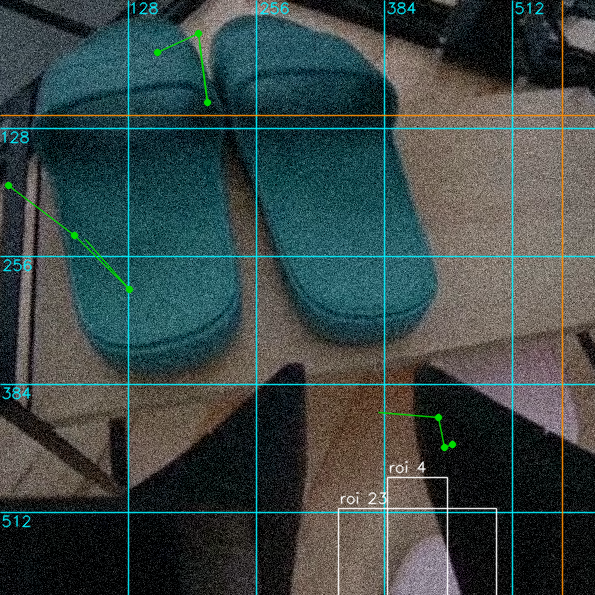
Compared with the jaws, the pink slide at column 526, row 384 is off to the right.
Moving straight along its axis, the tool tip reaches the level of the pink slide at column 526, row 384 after 0.239 meters.
